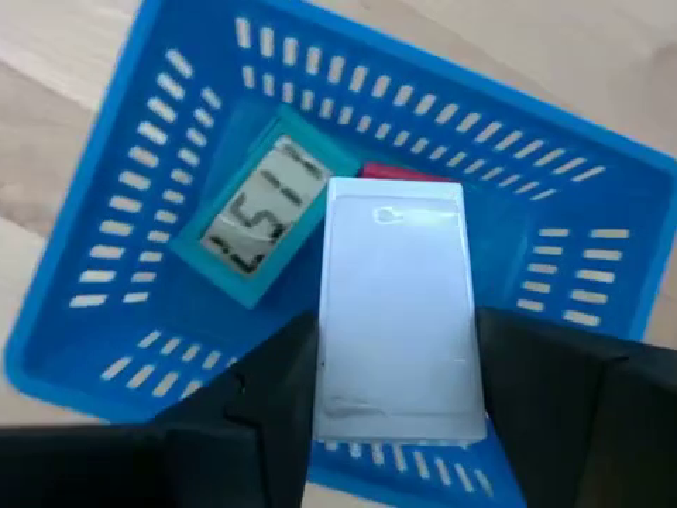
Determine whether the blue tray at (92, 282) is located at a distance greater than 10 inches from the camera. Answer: No.
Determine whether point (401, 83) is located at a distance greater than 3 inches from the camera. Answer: Yes.
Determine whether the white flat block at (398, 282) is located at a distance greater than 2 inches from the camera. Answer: Yes.
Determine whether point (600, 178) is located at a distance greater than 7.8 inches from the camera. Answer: No.
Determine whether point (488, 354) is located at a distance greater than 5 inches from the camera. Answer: No.
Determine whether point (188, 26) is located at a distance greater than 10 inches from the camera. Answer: No.
